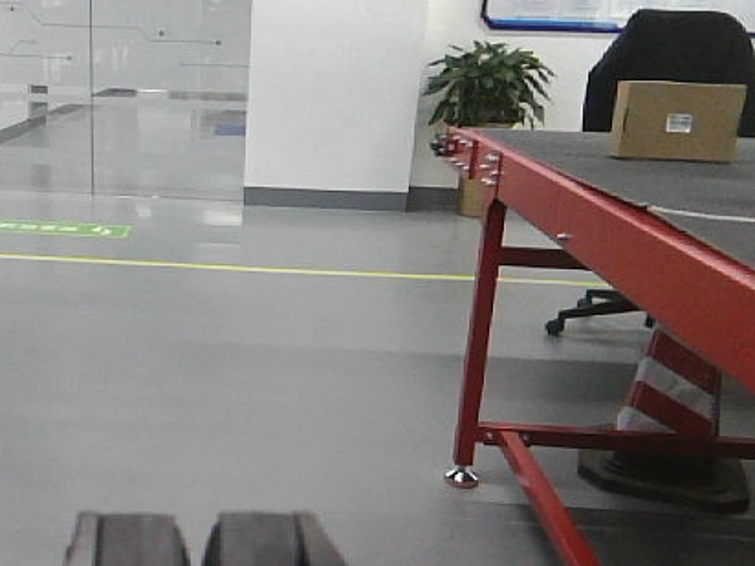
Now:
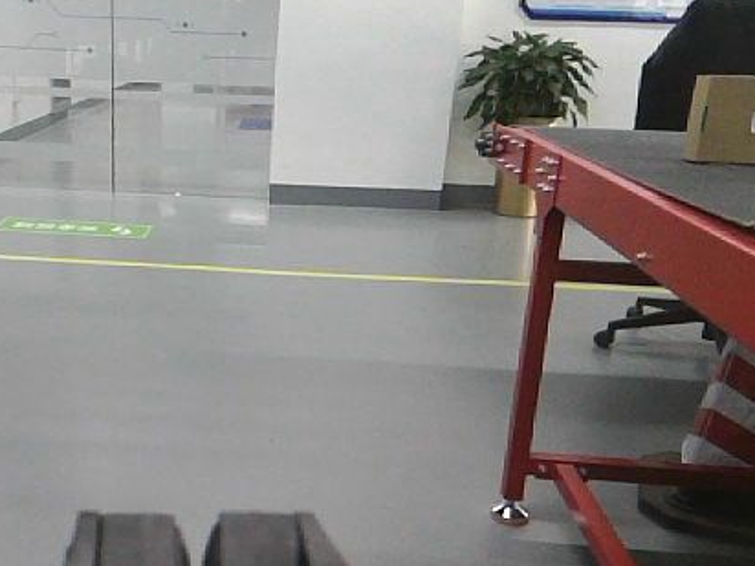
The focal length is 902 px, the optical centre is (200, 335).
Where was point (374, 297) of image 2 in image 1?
[342, 291]
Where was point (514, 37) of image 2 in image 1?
[474, 46]
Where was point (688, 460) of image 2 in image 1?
[621, 428]
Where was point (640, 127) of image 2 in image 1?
[585, 129]
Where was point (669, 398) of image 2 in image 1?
[612, 379]
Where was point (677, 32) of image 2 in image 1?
[619, 41]
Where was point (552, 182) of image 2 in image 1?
[494, 176]
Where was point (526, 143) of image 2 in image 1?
[474, 143]
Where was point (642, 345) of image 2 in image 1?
[590, 333]
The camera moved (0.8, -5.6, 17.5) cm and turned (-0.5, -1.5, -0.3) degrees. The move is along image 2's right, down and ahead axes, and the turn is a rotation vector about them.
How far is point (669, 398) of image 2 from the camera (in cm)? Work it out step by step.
In image 1: (612, 379)
Lens distortion: small
Corrected for the turn = (612, 379) rotated by (0.5, 1.5, 0.3) degrees = (641, 374)
Parallax in x = 641 - 669 = -28 px
Pixels from centre = 641 - 200 = 441 px
Depth = (focal length × move right - pixels from centre × move ahead) / parallax = (902 × 0.8 - 441 × 17.5) / (-28) = (721.6 - 7717.5) / (-28) = -6995.9 / (-28) = 249.9 cm
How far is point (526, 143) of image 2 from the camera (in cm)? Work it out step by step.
In image 1: (474, 143)
Lens distortion: small
Corrected for the turn = (474, 143) rotated by (0.5, 1.5, 0.3) degrees = (502, 135)
Parallax in x = 502 - 526 = -24 px
Pixels from centre = 502 - 200 = 302 px
Depth = (focal length × move right - pixels from centre × move ahead) / parallax = (902 × 0.8 - 302 × 17.5) / (-24) = (721.6 - 5285) / (-24) = -4563.4 / (-24) = 190.1 cm
